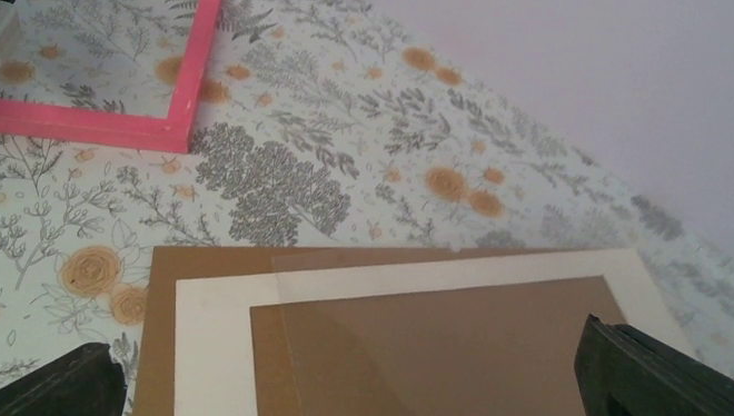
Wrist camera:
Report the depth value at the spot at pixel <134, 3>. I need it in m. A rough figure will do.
0.49 meters.
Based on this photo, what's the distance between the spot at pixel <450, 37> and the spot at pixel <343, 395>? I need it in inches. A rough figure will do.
16 inches.
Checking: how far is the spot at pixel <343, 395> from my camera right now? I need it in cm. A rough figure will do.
32 centimeters.
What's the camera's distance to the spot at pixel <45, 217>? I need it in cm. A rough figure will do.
34 centimeters.
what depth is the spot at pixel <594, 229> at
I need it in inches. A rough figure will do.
18 inches.
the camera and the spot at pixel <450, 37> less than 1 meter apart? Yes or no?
Yes.
